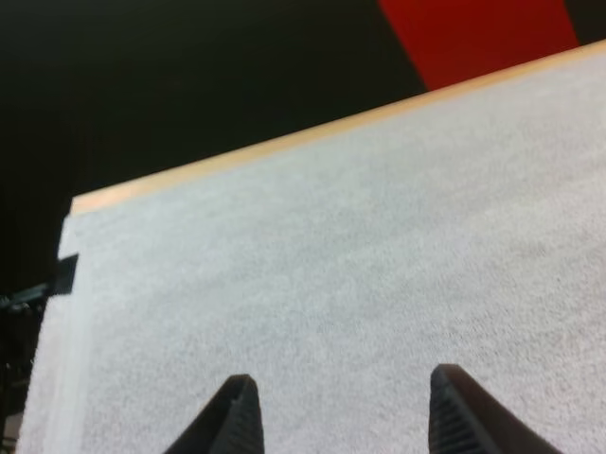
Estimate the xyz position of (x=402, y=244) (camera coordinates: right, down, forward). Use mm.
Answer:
(86, 7, 563)

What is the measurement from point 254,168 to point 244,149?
0.205 feet

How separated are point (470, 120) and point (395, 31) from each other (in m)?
0.400

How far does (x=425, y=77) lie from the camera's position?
1112mm

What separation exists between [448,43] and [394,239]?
2.126 feet

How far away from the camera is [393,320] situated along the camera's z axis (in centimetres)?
49.2

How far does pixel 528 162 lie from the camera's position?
0.623 m

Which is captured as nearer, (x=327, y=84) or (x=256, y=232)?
(x=256, y=232)

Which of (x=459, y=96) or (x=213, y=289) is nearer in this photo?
(x=213, y=289)

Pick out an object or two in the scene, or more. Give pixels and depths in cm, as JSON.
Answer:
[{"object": "mat", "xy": [331, 284], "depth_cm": 54.1}]

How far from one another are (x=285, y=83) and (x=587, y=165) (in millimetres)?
599

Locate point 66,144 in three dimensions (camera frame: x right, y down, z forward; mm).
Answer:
(-434, -163, 1016)

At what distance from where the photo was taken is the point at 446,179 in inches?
24.84

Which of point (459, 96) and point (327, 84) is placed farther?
point (327, 84)

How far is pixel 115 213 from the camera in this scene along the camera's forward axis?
28.68 inches

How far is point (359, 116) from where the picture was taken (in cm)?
79.0

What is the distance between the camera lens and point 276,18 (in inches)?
38.43

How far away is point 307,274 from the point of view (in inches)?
22.04
